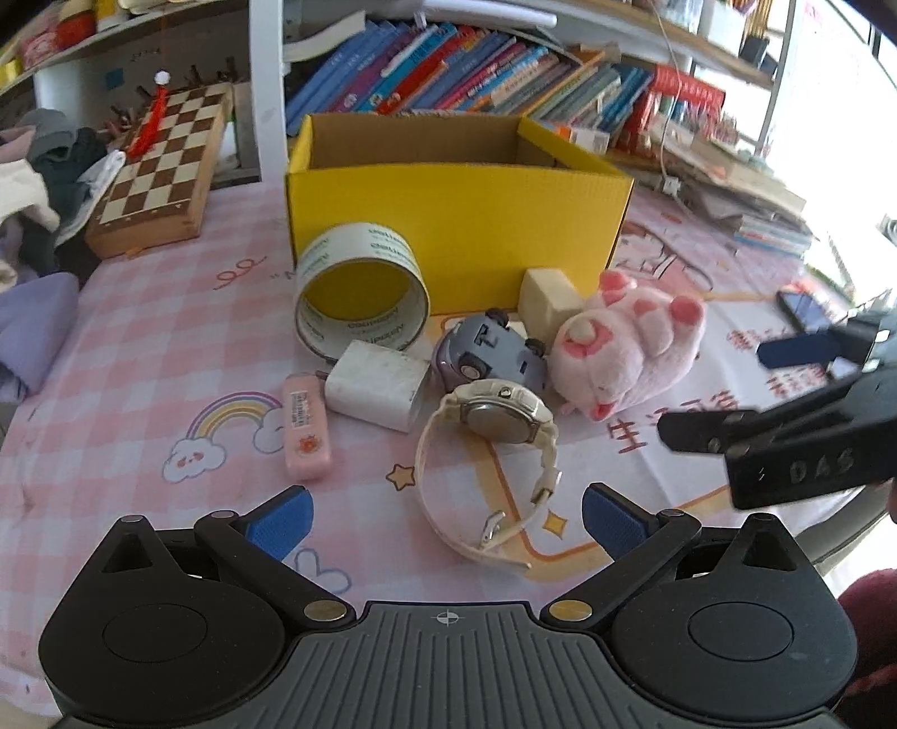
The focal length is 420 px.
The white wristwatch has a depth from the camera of 8.1in.
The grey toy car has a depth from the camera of 8.6in.
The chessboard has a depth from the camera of 13.2in.
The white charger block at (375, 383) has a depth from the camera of 8.8in.
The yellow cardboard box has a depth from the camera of 9.7in.
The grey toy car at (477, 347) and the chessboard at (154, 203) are 15.6in apart.
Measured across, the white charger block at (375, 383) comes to 2.1in.
